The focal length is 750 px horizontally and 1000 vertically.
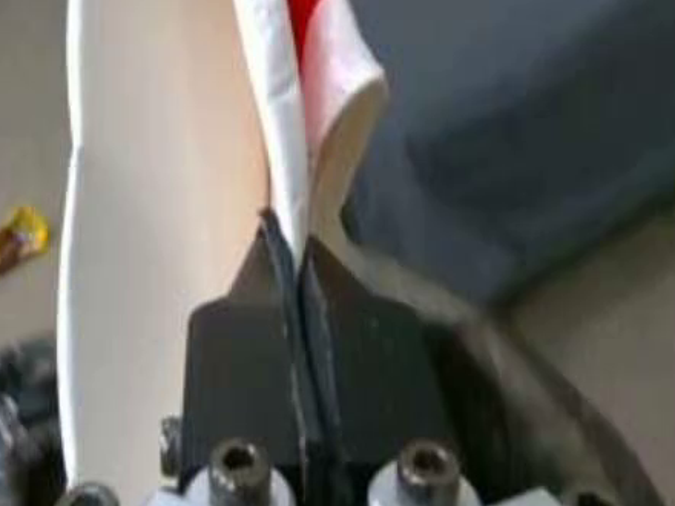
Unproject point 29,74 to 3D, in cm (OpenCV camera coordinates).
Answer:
(-61.8, -27.1, 146.7)

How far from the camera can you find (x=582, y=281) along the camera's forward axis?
0.864 meters

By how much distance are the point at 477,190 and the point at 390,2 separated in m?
0.166

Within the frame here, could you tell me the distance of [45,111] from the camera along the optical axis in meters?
1.370

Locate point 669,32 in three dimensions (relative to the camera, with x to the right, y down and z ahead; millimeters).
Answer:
(270, -135, 670)

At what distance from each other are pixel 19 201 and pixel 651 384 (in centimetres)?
96.8

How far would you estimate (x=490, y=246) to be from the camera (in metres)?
0.665

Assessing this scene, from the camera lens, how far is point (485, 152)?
2.105 feet

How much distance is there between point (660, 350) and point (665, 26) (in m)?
0.255

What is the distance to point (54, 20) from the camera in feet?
5.141

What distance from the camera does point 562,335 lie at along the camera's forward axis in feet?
2.733

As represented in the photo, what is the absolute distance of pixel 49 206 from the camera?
1196 millimetres

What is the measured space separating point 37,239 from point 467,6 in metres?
0.715

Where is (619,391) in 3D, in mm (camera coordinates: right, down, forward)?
(274, 104, 782)

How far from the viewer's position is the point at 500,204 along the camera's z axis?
671 mm

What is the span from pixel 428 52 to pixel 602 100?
14.5 cm

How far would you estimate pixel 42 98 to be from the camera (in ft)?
4.579
